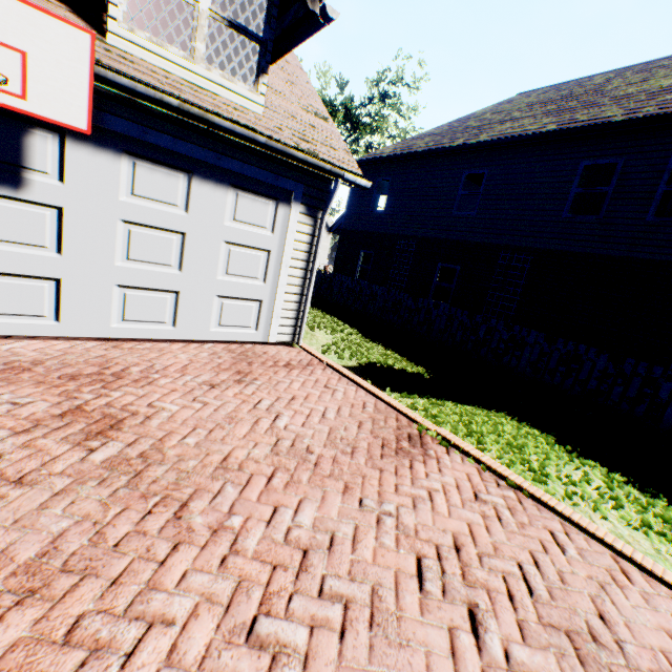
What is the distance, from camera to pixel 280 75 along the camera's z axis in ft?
23.6

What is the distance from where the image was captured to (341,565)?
2.35 meters

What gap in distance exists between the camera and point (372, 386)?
5629 millimetres

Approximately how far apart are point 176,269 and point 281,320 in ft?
6.95

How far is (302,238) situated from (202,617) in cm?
569

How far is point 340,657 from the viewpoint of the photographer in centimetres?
181

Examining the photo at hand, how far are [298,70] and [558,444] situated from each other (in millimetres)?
9567

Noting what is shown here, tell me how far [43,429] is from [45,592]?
5.48ft

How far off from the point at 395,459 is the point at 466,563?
4.23ft

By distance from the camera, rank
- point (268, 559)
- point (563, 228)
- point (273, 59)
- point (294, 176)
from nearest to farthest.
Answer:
point (268, 559) → point (294, 176) → point (273, 59) → point (563, 228)

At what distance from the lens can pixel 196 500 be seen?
8.58 feet

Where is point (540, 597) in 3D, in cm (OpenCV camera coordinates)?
(150, 192, 246)

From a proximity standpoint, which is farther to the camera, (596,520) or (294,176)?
(294,176)

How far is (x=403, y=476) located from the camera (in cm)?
353

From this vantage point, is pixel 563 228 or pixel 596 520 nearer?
pixel 596 520

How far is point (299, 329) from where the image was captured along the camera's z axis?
22.6 feet

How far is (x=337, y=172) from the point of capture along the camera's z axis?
5.93 meters

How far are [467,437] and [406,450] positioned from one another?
113 centimetres

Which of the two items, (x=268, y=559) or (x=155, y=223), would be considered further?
(x=155, y=223)

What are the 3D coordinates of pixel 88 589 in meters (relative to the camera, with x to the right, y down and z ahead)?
(-1.37, 1.40, 1.86)

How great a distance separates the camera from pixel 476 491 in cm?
355

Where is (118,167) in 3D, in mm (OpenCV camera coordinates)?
(-2951, -2283, 4551)

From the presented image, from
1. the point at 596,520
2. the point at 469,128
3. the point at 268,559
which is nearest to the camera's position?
the point at 268,559
